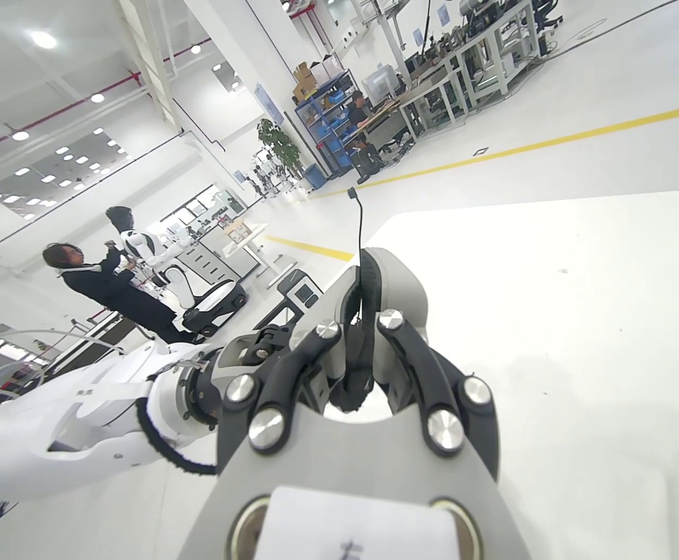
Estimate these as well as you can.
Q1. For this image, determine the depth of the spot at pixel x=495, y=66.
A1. 3021 mm.

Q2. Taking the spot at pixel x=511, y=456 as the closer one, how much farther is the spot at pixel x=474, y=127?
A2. 2724 mm.

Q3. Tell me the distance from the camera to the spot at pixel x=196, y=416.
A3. 192 mm.

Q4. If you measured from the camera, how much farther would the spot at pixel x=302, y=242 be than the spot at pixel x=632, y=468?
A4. 3184 mm.

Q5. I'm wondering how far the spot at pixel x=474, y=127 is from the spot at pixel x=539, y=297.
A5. 3363 mm.

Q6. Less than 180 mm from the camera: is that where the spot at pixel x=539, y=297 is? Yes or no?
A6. No.

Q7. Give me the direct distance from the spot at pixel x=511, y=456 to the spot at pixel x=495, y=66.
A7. 4182 mm.

